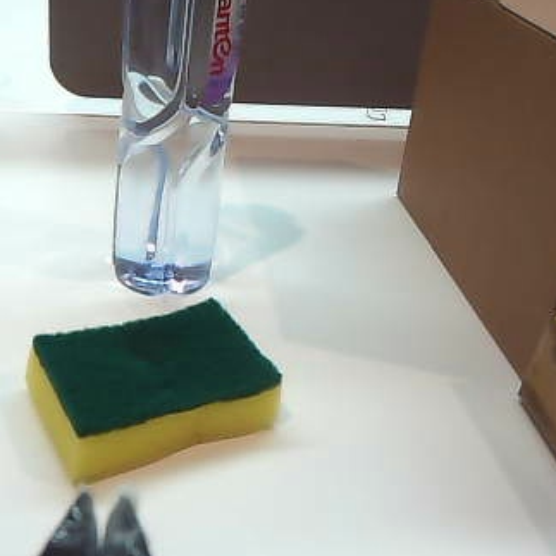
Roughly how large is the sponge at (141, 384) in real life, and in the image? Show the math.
Real size ≈ 10.8 cm
Opposite edges: (40, 416), (257, 349)
Size in the image = √((257 − 40)² + (416 − 349)²) = 227 px
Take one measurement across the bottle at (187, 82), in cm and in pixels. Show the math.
Real size ≈ 6.0 cm
Opposite edges: (123, 76), (233, 87)
Size in the image = √((233 − 123)² + (87 − 76)²) = 111 px
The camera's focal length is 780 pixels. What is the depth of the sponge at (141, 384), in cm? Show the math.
Distance = focal length × real size ÷ size in the image = 780 × 10.8 ÷ 227 = 37.1 cm
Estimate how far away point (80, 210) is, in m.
0.562
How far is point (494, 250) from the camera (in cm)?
45.6
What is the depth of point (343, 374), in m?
0.419
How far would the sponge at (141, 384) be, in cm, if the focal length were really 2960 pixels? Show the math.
Distance = focal length × real size ÷ size in the image = 2960 × 10.8 ÷ 227 = 140.8 cm
